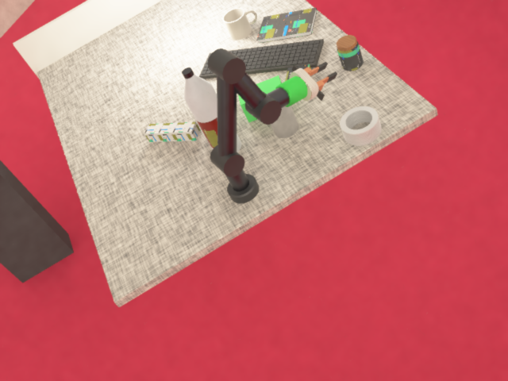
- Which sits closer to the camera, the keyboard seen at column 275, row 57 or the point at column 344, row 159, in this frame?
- The point at column 344, row 159
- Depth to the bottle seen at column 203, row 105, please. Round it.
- 179 cm
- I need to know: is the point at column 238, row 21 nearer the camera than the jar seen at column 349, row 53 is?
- No
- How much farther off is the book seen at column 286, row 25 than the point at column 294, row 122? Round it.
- 37 cm
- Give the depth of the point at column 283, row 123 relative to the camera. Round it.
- 186 cm
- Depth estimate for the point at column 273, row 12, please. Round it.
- 237 cm
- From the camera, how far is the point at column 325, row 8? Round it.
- 340 cm
